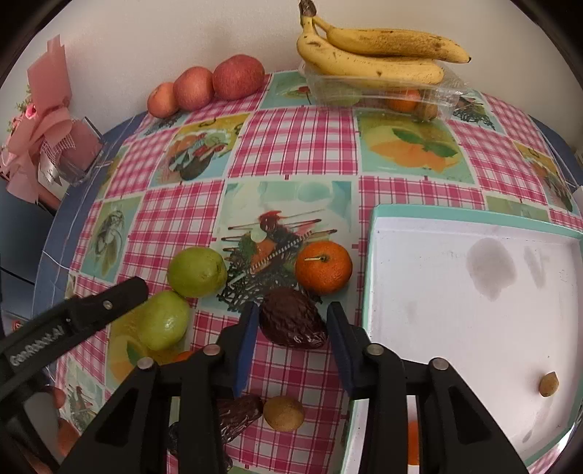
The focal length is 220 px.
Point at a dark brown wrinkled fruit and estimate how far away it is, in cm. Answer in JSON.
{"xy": [292, 322], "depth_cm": 11.3}
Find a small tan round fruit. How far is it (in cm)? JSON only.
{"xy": [283, 413], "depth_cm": 10.6}
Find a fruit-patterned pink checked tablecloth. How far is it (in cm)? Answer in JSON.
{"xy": [292, 145], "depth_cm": 19.8}
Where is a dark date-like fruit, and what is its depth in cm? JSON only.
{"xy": [238, 412], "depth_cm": 11.2}
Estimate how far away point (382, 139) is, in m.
0.181
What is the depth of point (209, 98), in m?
0.273
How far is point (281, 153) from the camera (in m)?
0.196
